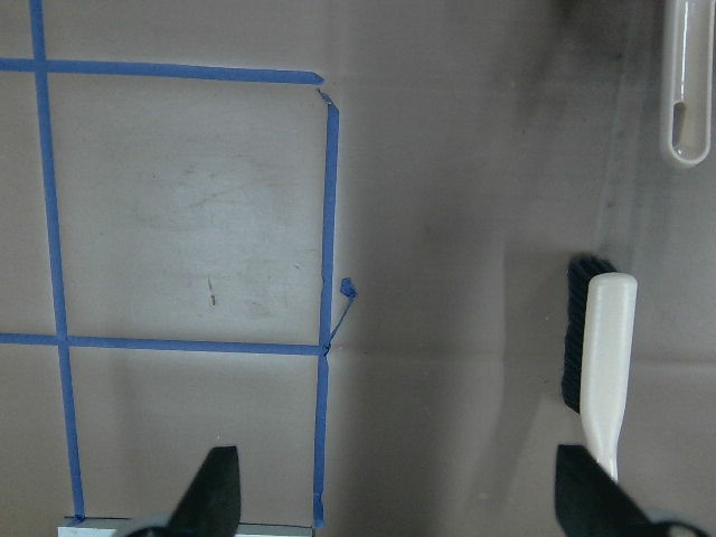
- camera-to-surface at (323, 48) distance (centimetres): 42
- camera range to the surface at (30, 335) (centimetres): 47
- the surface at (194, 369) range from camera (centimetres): 48
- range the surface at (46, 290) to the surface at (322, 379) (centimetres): 26
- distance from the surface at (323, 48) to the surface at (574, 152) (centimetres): 23
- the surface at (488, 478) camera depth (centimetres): 51
